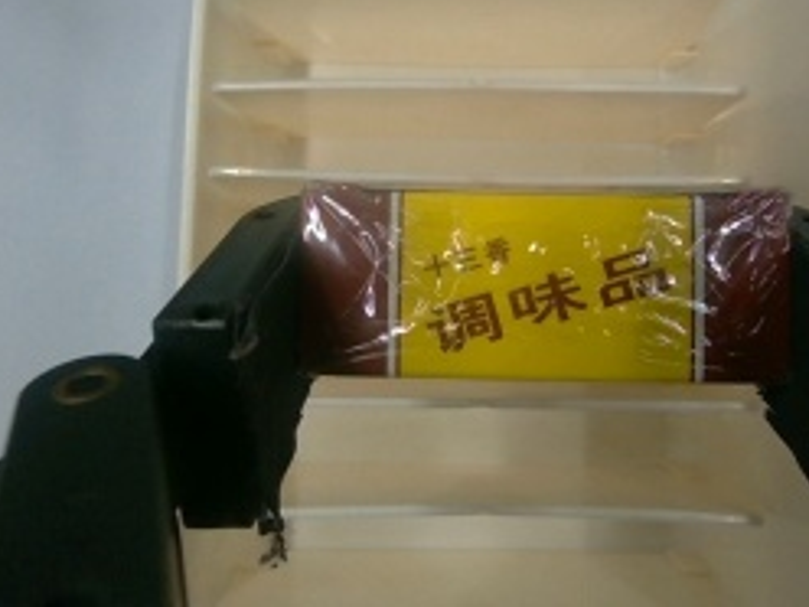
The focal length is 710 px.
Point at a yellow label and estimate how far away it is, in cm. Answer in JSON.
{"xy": [543, 279], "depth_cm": 7.2}
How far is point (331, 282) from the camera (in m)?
0.08
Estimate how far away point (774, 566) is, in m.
0.15
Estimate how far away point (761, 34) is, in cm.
16.2
